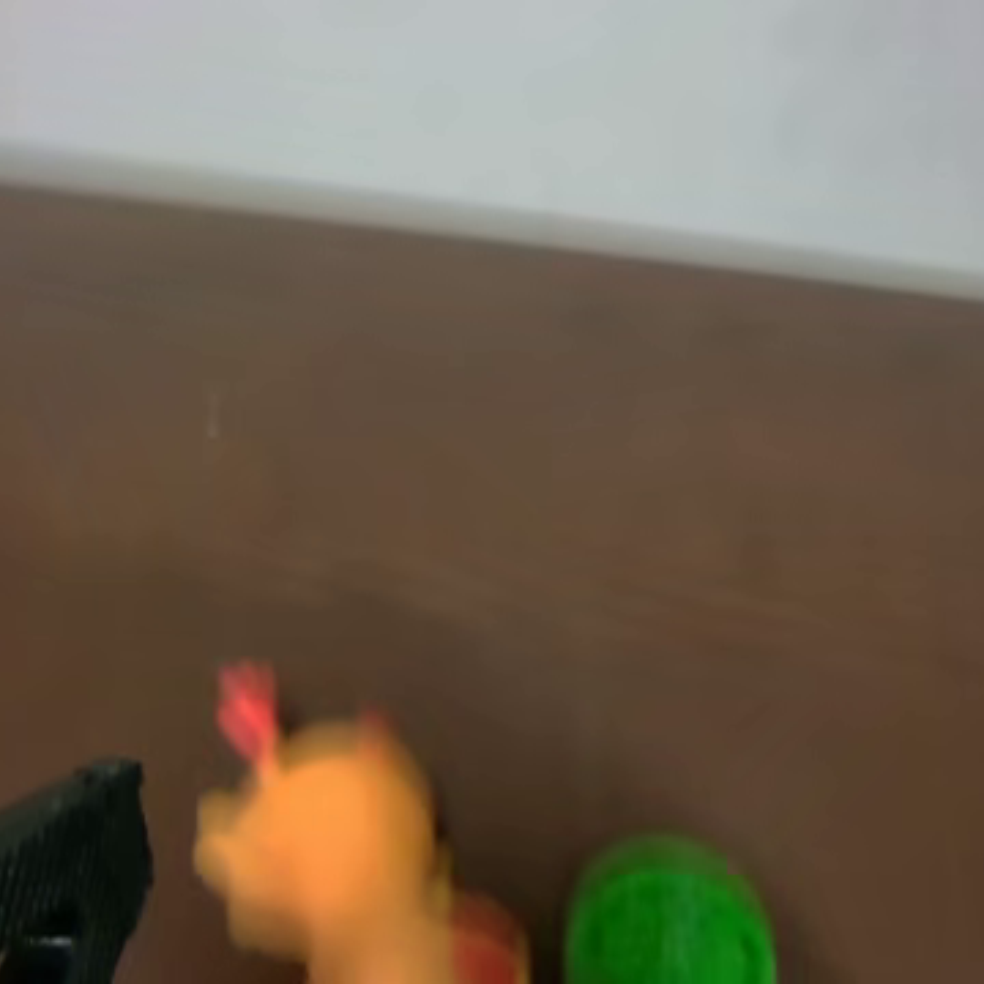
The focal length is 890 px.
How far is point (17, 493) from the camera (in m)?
0.346
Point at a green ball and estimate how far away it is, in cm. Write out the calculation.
Position in the image: (671, 927)
Edge pixels: (572, 910), (761, 910)
Span in the image = 761 − 572 = 189 px
Actual span ≈ 4.7 cm
Distance from the camera = focal length × actual span / span in the image = 890 × 4.7 / 189 = 22.1 cm
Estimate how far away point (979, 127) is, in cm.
52.8
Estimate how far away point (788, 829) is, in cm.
26.6
